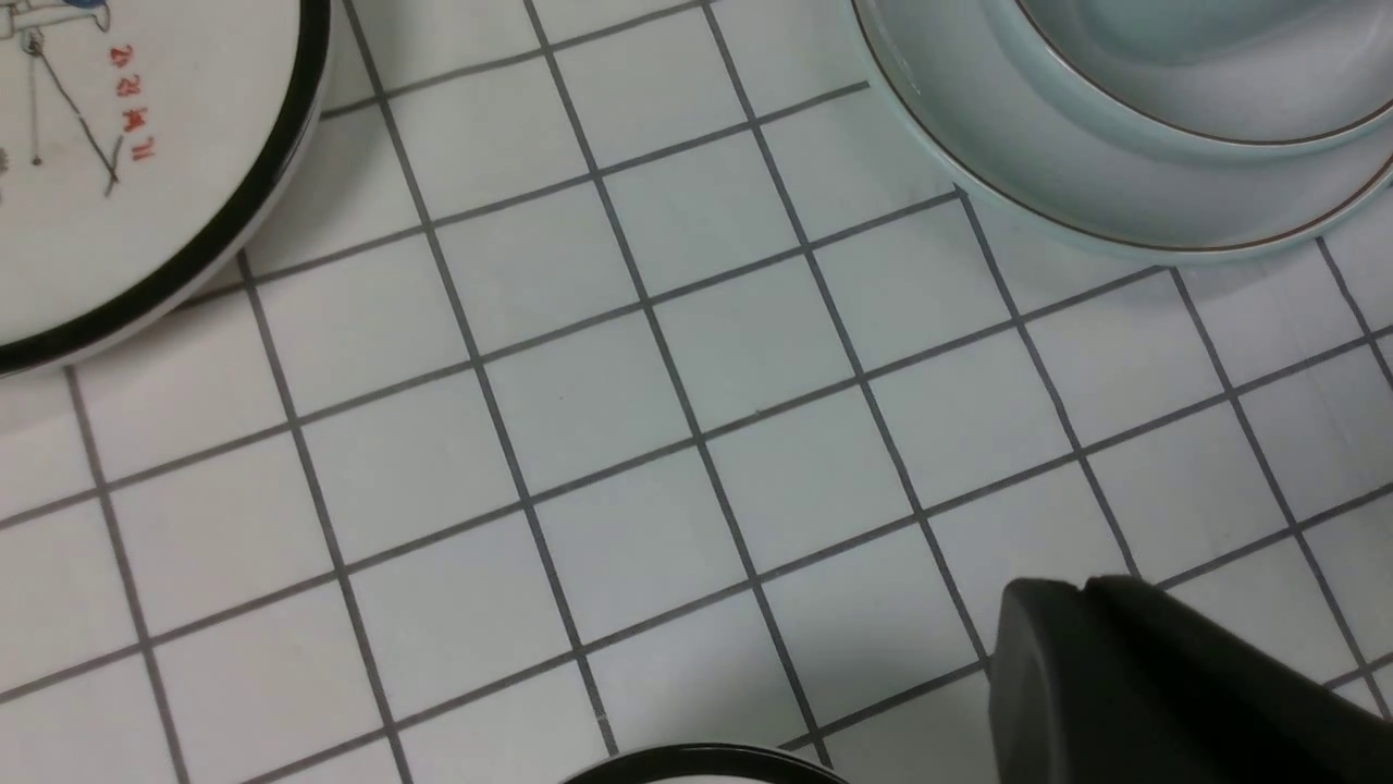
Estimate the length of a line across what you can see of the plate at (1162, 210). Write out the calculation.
Physical size: about 13.6 cm
Edges: (871, 75), (1342, 217)
Apparent size = sqrt((1342 - 871)^2 + (217 - 75)^2) = 492 px
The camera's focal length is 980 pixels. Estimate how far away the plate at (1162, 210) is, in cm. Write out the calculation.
Depth = focal length * physical size / apparent size = 980 * 13.6 / 492 = 27.1 cm
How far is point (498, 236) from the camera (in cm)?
26.6
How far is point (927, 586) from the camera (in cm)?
25.6
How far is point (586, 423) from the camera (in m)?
0.26
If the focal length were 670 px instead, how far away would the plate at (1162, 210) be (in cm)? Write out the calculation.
Depth = focal length * physical size / apparent size = 670 * 13.6 / 492 = 18.5 cm
